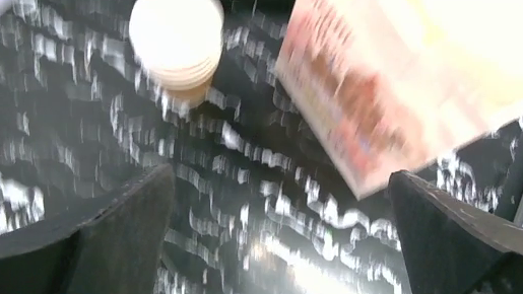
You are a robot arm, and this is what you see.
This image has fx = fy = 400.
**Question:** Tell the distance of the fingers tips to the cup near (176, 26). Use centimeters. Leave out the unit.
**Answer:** 28.4

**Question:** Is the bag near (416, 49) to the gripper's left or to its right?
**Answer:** right

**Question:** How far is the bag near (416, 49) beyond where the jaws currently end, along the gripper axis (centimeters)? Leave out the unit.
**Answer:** 14.6

